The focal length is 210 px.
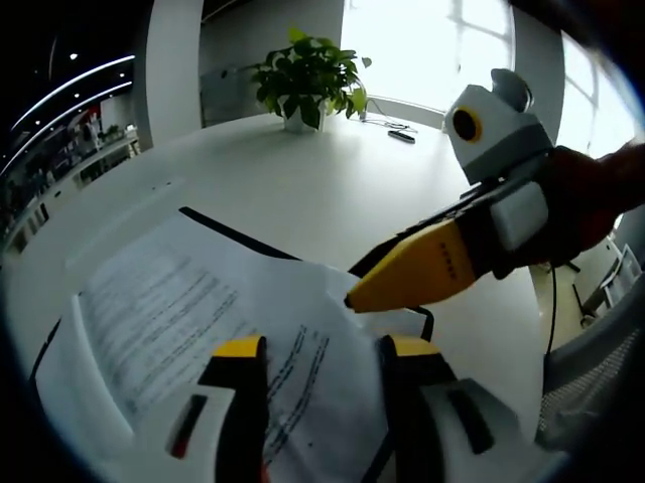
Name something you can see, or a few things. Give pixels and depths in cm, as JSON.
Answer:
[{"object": "printed page", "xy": [182, 303], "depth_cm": 13.0}, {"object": "potted plant", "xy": [307, 75], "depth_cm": 45.1}]

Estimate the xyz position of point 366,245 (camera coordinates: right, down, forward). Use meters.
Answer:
(0.041, 0.003, 0.208)

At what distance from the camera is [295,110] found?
52.2cm

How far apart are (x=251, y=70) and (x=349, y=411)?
10.085 ft

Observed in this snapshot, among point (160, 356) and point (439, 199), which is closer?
point (160, 356)

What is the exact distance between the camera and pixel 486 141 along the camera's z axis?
0.096m

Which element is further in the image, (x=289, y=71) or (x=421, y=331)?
(x=289, y=71)

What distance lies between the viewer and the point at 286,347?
4.51 inches

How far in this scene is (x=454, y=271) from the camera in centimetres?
6.9

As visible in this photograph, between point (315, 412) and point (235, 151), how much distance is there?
0.516 meters

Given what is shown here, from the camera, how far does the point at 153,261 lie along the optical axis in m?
0.159

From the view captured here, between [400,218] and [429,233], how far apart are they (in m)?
0.188

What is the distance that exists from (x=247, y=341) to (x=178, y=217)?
0.208m

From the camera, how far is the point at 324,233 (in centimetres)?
21.7

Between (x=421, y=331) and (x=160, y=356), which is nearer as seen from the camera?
(x=160, y=356)

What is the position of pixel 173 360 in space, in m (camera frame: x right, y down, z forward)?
(-0.098, 0.077, 0.095)

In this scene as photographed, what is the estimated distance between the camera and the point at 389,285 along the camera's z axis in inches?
3.10

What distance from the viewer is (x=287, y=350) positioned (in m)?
0.113
